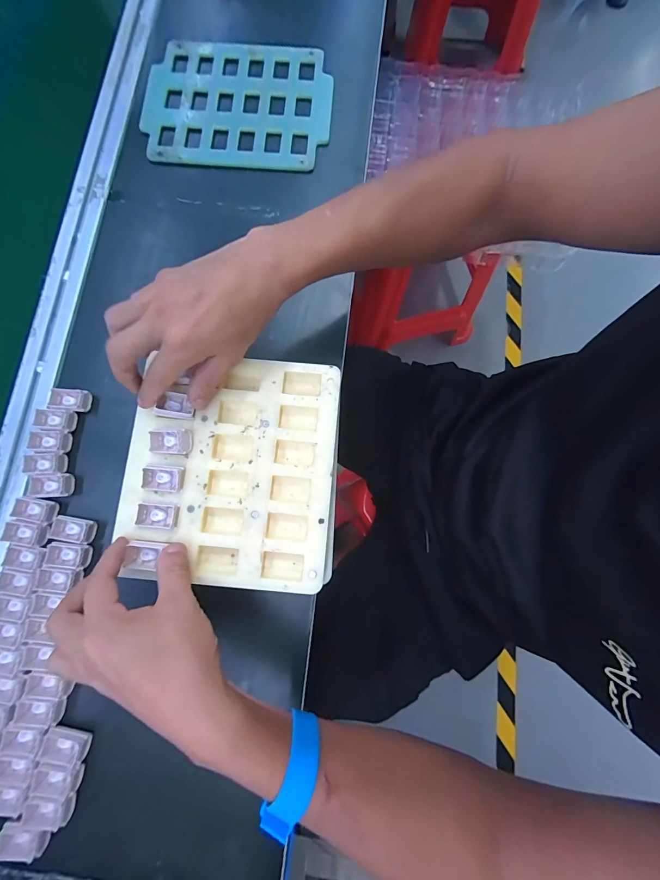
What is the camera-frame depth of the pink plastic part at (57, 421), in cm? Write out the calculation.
Edges: (34, 416), (77, 422)
Actual size parallel to the image plane: about 4.3 cm
Size in pixels = sqrt((77 - 34)^2 + (422 - 416)^2) = 43 px
Focal length: about 360 px
Distance from the camera = focal length * actual size / size in pixels = 360 * 4.3 / 43 = 36.0 cm
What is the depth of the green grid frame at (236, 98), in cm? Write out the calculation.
Edges: (143, 98), (332, 108)
Actual size parallel to the image plane: about 23.0 cm
Size in pixels = sqrt((332 - 143)^2 + (108 - 98)^2) = 189 px
Distance from the camera = focal length * actual size / size in pixels = 360 * 23.0 / 189 = 43.8 cm
